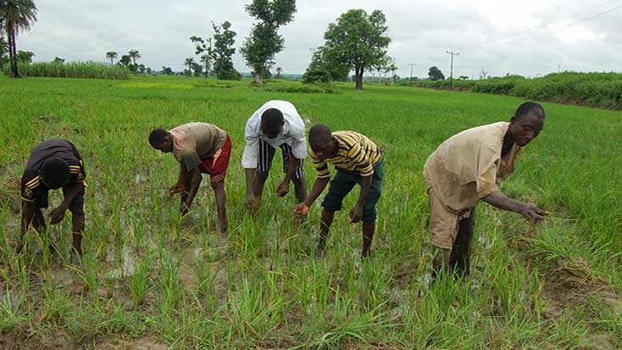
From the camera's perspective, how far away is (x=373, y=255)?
3.24 metres

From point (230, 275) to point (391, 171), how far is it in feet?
10.8

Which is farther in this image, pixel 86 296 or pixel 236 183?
pixel 236 183

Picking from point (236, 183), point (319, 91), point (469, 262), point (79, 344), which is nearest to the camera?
point (79, 344)

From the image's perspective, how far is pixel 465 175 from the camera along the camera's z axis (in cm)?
235

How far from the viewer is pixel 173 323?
212 centimetres

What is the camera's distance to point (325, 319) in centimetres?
222

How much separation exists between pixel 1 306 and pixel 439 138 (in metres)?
7.22

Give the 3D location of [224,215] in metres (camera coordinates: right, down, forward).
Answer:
(-0.72, 0.34, 3.59)

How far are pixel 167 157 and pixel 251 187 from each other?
2.38 meters

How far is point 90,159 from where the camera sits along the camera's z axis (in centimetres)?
557

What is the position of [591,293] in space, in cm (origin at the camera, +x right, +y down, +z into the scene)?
(176, 75, 270)

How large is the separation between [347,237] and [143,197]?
216 cm

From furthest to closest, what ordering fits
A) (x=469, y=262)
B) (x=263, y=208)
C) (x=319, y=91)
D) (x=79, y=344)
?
(x=319, y=91) → (x=263, y=208) → (x=469, y=262) → (x=79, y=344)

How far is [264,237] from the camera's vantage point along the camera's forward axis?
3309 millimetres

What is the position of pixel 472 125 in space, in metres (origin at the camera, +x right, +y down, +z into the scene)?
(3.92, -1.19, 10.41)

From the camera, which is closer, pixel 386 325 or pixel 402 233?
pixel 386 325

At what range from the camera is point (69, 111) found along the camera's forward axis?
9039mm

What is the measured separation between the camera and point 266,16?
3184 cm

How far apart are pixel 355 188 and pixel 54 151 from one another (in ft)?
9.04

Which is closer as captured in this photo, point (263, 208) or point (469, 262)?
point (469, 262)

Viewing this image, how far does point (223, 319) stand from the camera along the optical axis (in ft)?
7.29

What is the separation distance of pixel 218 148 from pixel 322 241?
121 centimetres
